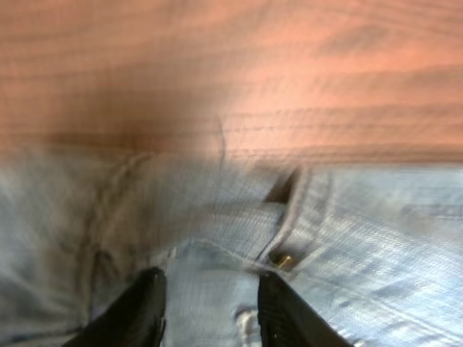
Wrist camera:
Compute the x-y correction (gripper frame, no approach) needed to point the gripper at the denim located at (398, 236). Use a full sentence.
Aligning the claw with the denim located at (398, 236) in the gripper's own frame takes 9.0cm right and 2.2cm down.
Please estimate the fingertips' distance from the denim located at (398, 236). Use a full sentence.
The separation between the fingertips and the denim located at (398, 236) measures 10.7cm.
